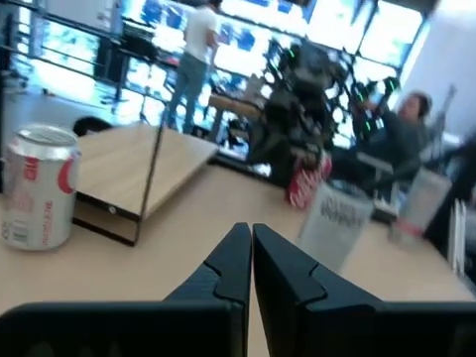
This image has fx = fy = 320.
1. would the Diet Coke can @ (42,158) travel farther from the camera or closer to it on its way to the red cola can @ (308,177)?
Farther
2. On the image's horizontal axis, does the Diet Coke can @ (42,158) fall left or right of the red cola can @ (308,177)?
Left
